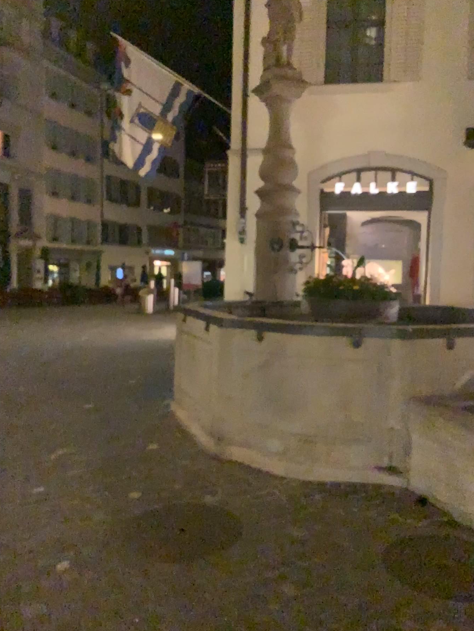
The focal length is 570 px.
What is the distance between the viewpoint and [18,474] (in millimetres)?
4177

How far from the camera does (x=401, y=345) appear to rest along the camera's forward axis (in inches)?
156

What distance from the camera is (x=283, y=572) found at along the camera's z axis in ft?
9.46

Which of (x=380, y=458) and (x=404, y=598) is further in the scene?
(x=380, y=458)

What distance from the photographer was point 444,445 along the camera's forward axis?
351 centimetres

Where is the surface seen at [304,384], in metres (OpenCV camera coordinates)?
(0.49, 0.50, 4.12)

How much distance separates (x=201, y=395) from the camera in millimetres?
4691

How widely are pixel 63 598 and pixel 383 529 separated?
1.76 meters

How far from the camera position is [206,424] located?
4657mm

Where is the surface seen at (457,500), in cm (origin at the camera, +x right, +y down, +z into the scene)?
(133, 112, 345)

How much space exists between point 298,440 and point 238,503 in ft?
2.39

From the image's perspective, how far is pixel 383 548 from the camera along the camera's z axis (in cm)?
309

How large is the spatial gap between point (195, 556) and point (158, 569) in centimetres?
21

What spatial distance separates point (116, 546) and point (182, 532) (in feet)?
1.23

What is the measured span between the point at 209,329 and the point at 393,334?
1.49 metres

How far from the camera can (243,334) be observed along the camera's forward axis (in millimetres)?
4418

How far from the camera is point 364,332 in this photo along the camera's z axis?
4003mm

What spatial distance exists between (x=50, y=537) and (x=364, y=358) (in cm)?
232

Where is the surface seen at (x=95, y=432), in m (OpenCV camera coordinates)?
(-1.23, 1.01, 4.94)
